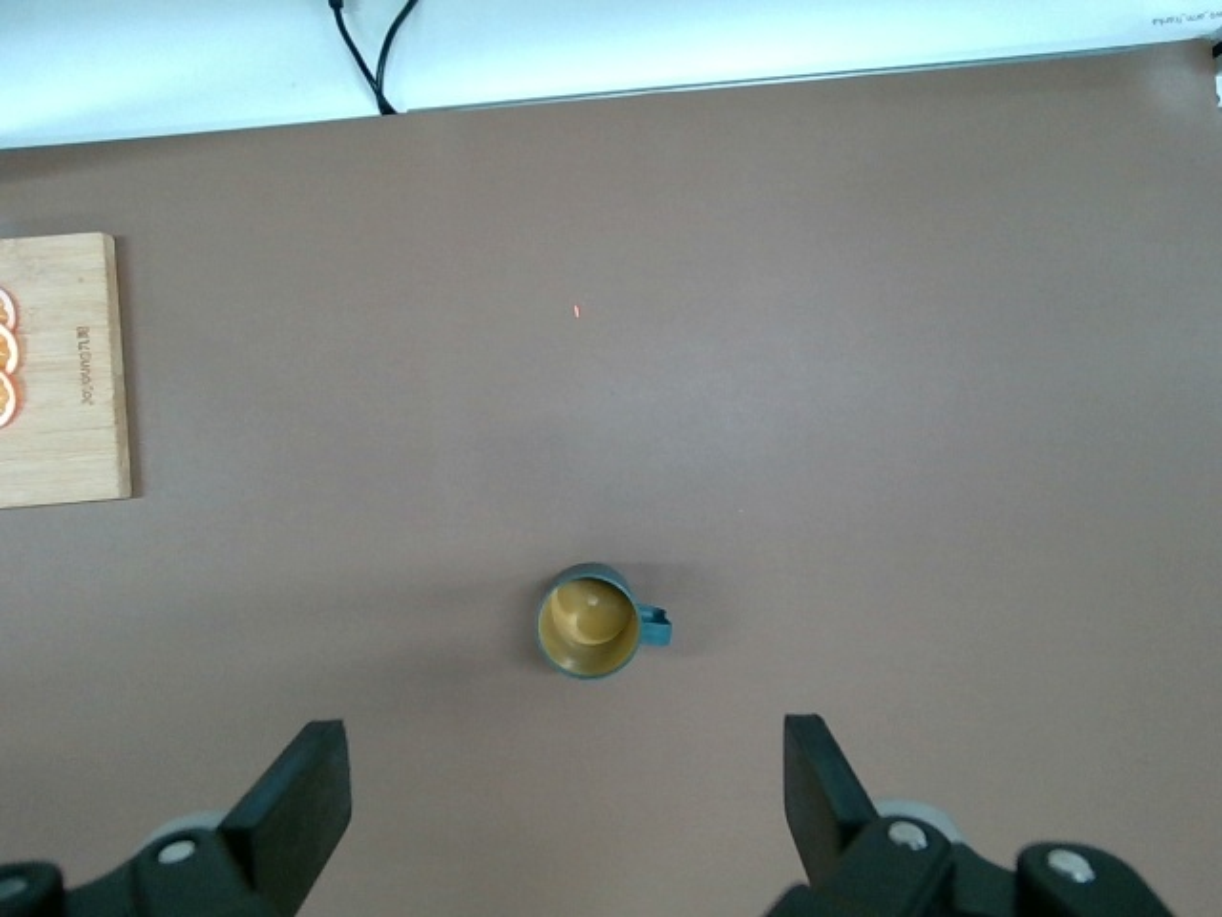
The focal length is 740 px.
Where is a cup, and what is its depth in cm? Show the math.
Pixel: (592, 625)
Endpoints: (569, 568), (622, 667)
Size in pixels = sqrt((622 - 569)^2 + (667 - 568)^2) = 112 px
True size: about 9.3 cm
Distance from the camera = focal length * true size / size in pixels = 740 * 9.3 / 112 = 61.4 cm
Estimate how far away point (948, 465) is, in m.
0.659
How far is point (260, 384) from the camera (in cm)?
66.2
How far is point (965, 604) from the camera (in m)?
0.658
